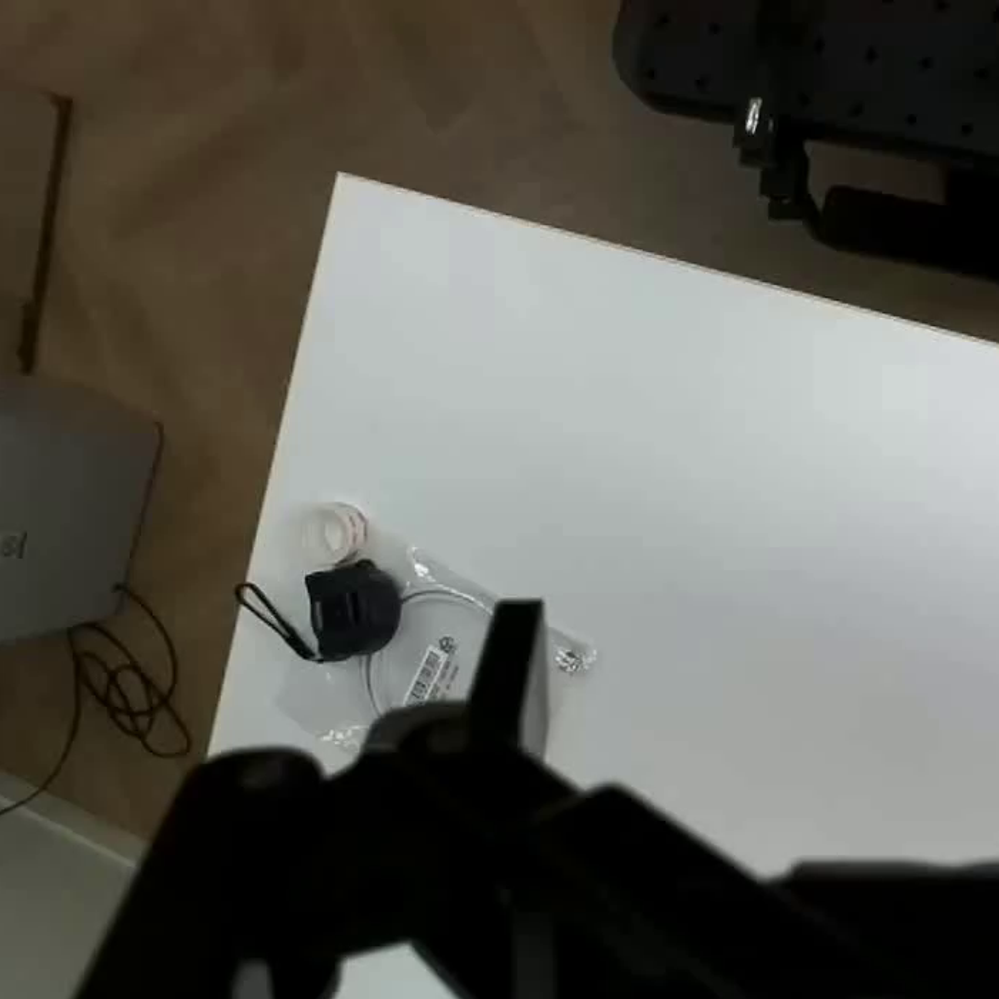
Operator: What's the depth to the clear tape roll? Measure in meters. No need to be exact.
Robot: about 0.74 meters
